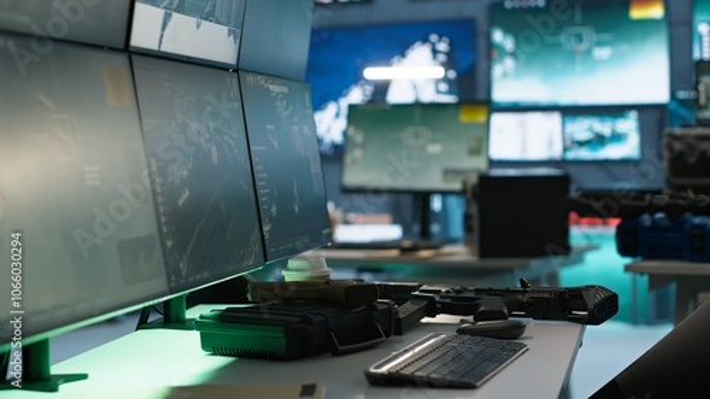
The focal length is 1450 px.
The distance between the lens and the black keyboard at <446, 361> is 2054 mm.
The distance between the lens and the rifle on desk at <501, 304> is 2425 mm.
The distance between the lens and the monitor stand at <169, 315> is 2438 mm.
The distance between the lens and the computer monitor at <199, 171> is 2208 mm.
